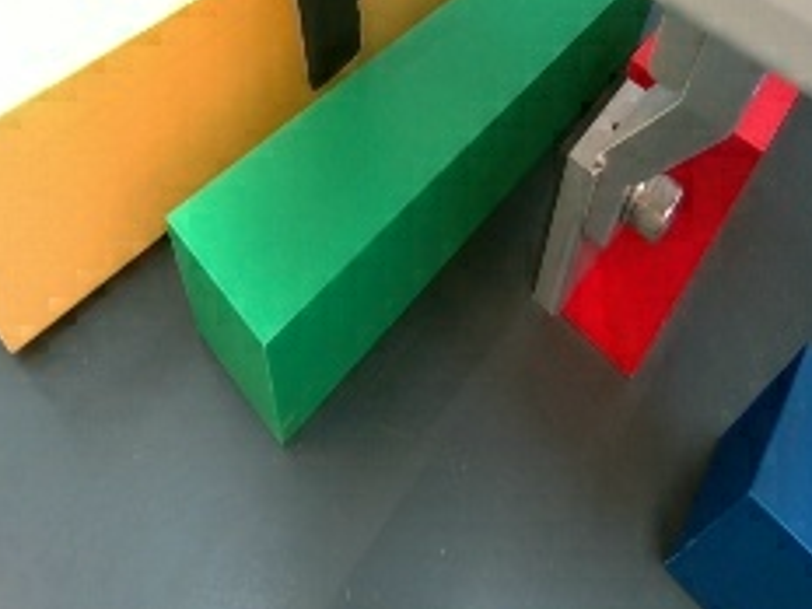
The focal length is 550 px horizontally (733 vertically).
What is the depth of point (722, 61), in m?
0.090
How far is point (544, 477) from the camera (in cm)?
14.1
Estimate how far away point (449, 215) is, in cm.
15.7
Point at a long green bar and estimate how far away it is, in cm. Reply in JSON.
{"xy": [299, 257], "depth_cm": 12.3}
